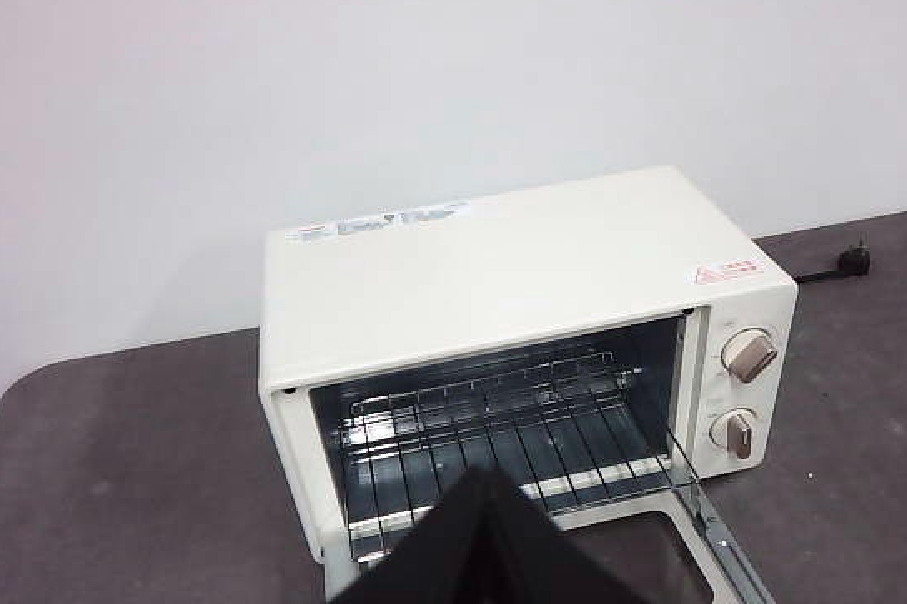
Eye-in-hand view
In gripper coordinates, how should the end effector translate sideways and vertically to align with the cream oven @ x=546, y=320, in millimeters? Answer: right 39 millimeters, down 87 millimeters
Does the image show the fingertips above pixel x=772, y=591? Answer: yes
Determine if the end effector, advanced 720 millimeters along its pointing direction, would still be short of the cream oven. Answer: no
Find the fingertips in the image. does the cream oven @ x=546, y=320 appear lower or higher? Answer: higher
